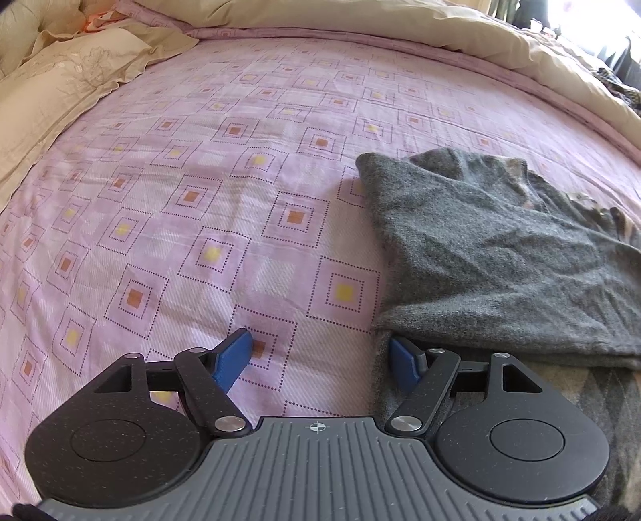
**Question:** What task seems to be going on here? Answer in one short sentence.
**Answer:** The gripper seems to be folding or handling a grey piece of clothing.

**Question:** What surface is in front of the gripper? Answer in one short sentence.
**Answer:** It is a bed covered with a pinkish-purple patterned sheet.

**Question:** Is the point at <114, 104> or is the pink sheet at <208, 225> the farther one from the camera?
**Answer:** The point at <114, 104>.

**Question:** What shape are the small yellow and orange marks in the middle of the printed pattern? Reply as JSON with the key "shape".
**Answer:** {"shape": "square"}

